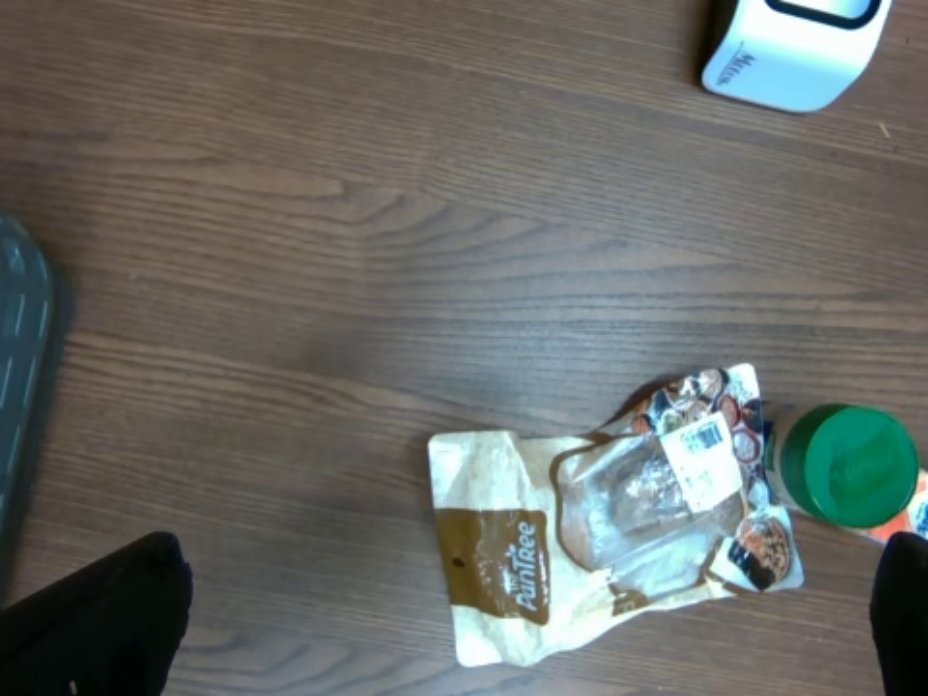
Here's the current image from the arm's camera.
Reading the objects left to right like words in a sentence, does the packet @ (x=609, y=524) come after or before the green-lidded jar @ (x=841, y=453)?

before

The packet @ (x=609, y=524) should sit in the middle of the final image. Adding canvas is not allowed, only trimming: which side, left or right?

left

